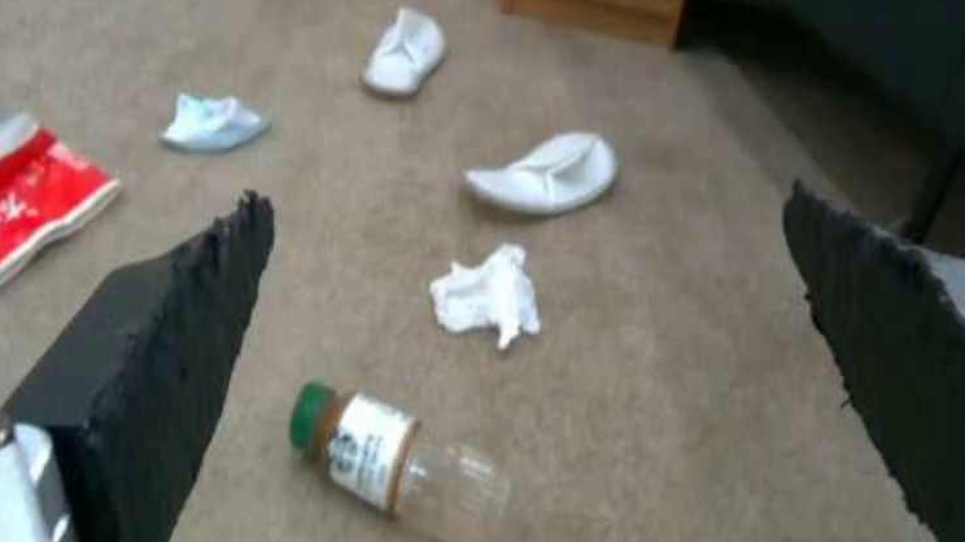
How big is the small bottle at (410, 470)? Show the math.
True size ≈ 16.5 cm
Endpoints: (293, 411), (503, 518)
Size in pixels = sqrt((503 - 293)^2 + (518 - 411)^2) = 236 px
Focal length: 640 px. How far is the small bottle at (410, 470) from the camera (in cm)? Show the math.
Distance from the camera = focal length * true size / size in pixels = 640 * 16.5 / 236 = 44.7 cm
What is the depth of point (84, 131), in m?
0.750
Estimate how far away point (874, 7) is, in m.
0.855
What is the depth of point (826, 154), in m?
1.150
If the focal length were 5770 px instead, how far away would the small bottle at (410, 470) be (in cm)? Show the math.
Distance from the camera = focal length * true size / size in pixels = 5770 * 16.5 / 236 = 403.4 cm
